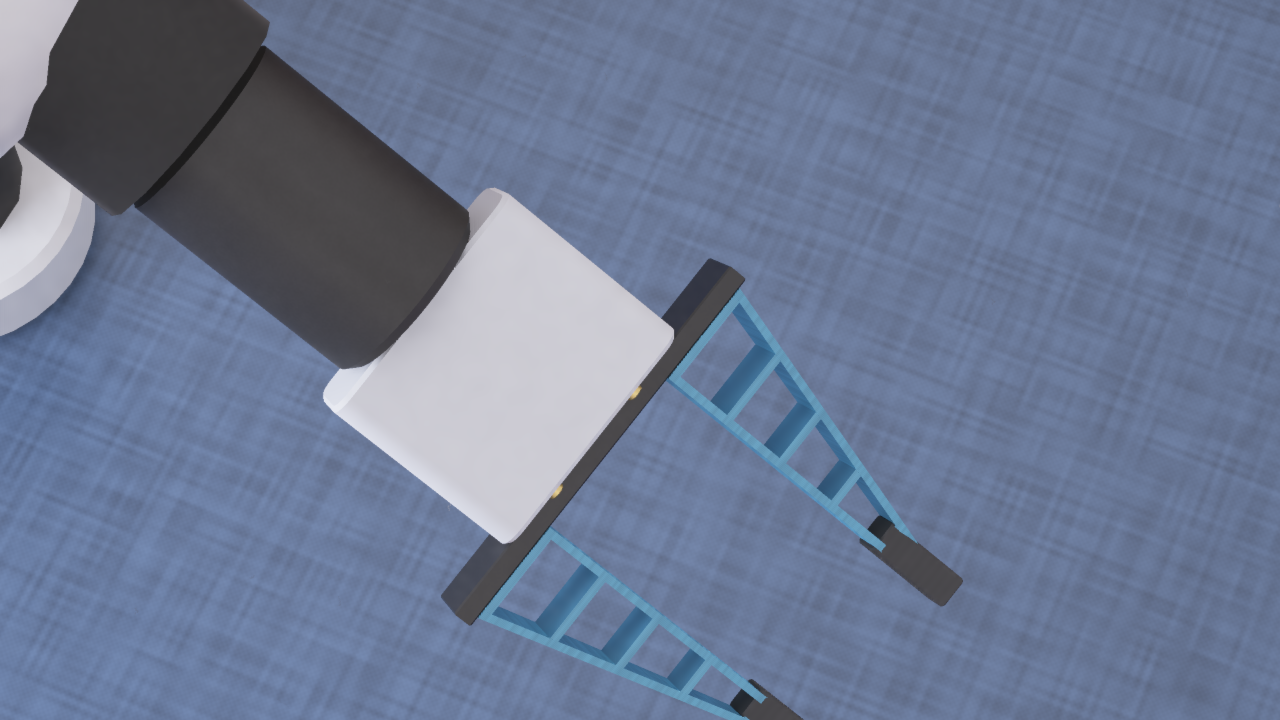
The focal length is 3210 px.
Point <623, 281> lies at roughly 1.3 m from the camera.
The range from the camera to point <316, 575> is 1.2 m.
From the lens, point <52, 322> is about 1.3 m away.
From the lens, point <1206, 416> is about 1.2 m away.
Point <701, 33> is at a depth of 1.3 m.
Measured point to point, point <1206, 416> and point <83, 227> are 0.4 m apart.
